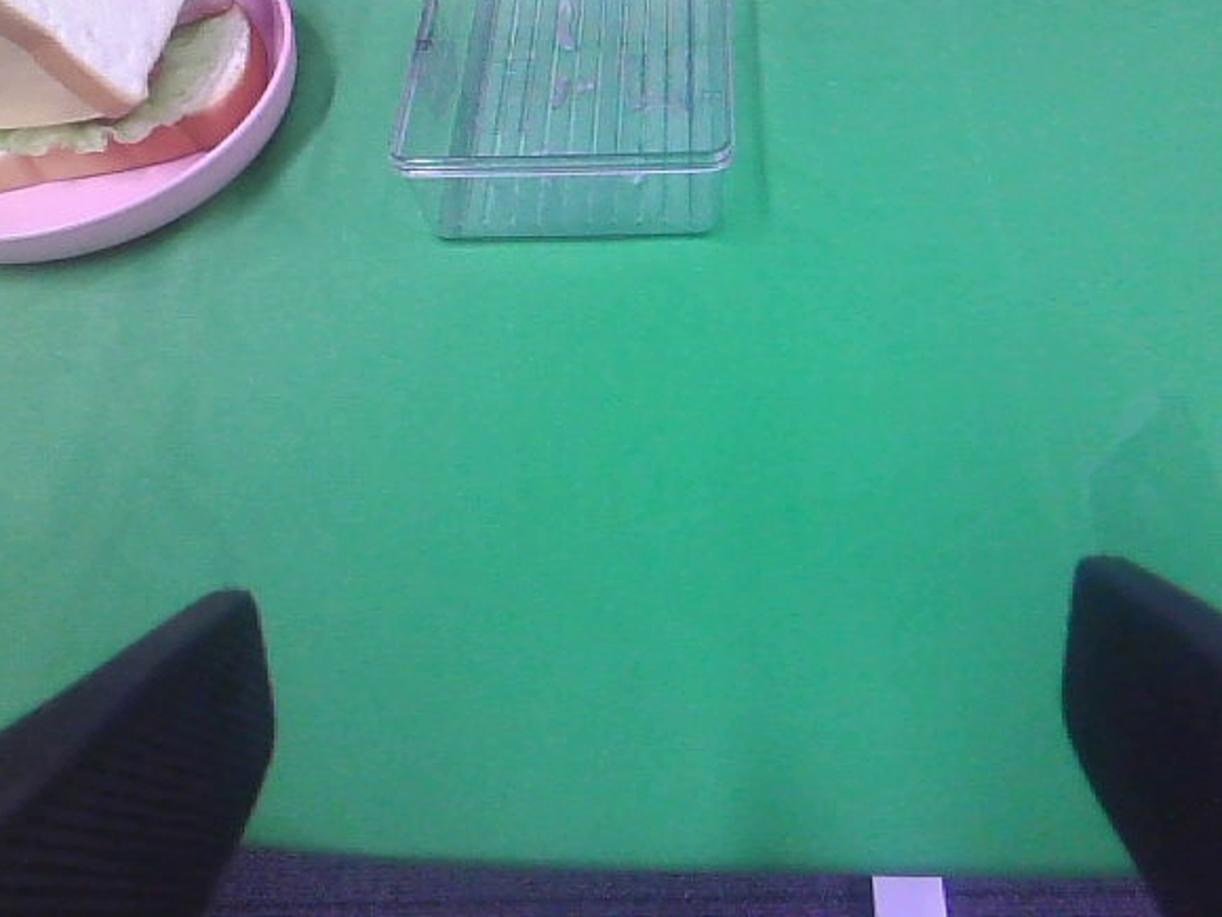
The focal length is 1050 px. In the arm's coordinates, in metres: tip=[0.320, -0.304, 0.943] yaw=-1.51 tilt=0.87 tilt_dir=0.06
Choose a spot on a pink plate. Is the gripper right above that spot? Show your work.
Pink plate: pixel (83, 216)
Going straight down, the gripper lands at: (632, 837)
Error right in the image ≈ -0.232 m
Error up in the image ≈ 0.246 m
Image right, in the arm's axes = (cos(yaw), sin(yaw)) = (cos(-1.51), sin(-1.51)) = (0.061, -0.998)
Image up, in the arm's axes = (-sin(yaw), cos(yaw)) = (0.998, 0.061)
Move = error right × image right + error up × image up = -0.232 × (0.061, -0.998) + 0.246 × (0.998, 0.061) = (0.231, 0.247) m
Target = tip + move = (0.320, -0.304) + (0.231, 0.247) = (0.551, -0.057) m
Distance to move = √(0.231² + 0.247²) = 0.338 m
Lined up (within 0.02 m)? 0.338 ≥ 0.02, so no
